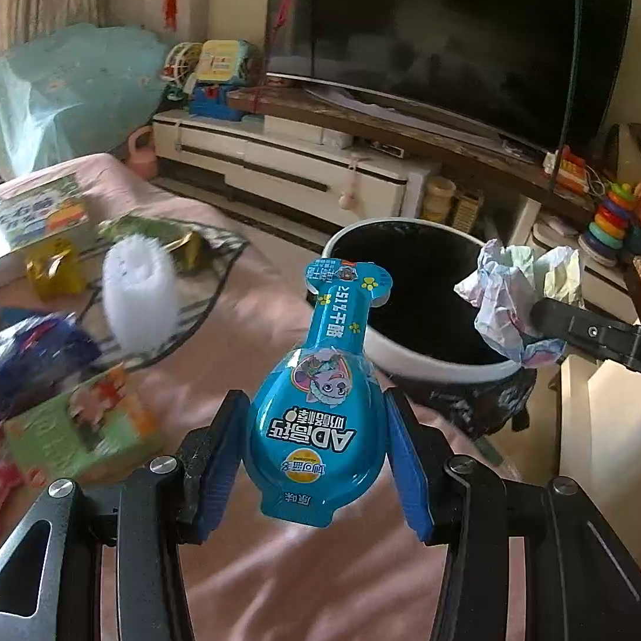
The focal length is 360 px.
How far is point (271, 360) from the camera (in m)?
0.247
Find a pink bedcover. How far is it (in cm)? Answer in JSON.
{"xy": [285, 601], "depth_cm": 13.4}
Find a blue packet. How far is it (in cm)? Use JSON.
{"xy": [317, 418], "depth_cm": 10.3}
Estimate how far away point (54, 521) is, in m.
0.052
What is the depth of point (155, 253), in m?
0.239
